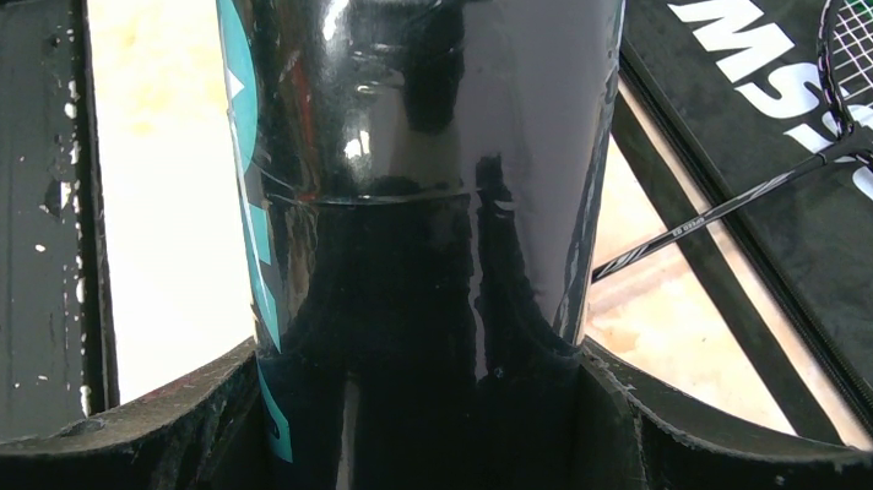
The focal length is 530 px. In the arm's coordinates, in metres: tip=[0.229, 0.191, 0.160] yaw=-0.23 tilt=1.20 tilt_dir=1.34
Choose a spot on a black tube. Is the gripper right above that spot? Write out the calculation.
Black tube: pixel (424, 67)
Spot straight below the gripper: (424, 328)
Offset right in the image: about 0.000 m
Offset up in the image: about 0.014 m
Image right, in the arm's axes = (cos(yaw), sin(yaw)) = (cos(-0.23), sin(-0.23)) = (0.974, -0.228)
Image up, in the arm's axes = (-sin(yaw), cos(yaw)) = (0.228, 0.974)
Move = offset right * image right + offset up * image up = 0.000 * (0.974, -0.228) + 0.014 * (0.228, 0.974) = (0.003, 0.014) m
Goal = tip + move = (0.229, 0.191) + (0.003, 0.014) = (0.232, 0.205) m
Distance to move = sqrt(0.003^2 + 0.014^2) = 0.014 m
Lined up (within 0.02 m)? 0.014 < 0.02, so yes
